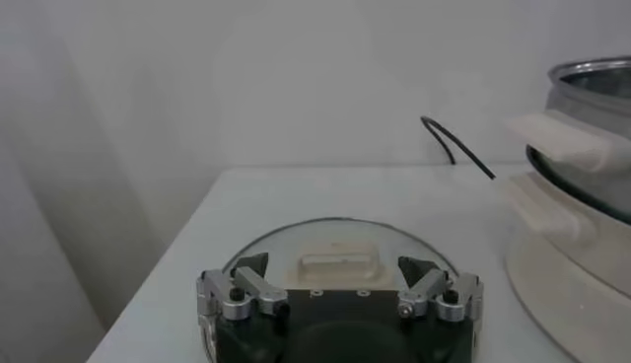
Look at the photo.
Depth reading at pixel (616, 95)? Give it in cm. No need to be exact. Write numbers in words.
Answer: Thirty-three centimetres
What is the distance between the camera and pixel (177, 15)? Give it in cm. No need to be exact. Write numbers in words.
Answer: Fifty-two centimetres
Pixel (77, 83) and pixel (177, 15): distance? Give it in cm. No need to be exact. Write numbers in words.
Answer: Twenty-three centimetres
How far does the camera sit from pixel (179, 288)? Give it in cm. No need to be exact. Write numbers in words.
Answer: Thirty-eight centimetres
